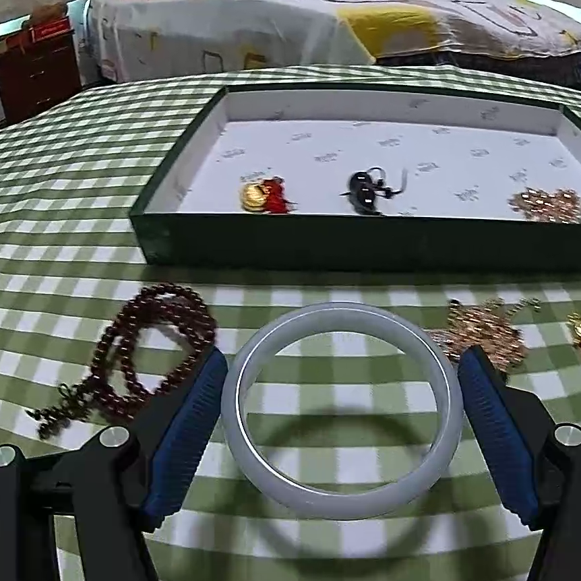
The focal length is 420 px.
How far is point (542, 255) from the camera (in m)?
0.206
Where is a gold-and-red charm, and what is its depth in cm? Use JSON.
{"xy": [265, 195], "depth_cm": 25.1}
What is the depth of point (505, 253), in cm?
20.5
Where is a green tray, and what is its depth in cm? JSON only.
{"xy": [398, 246], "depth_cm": 20.1}
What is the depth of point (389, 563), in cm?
10.6
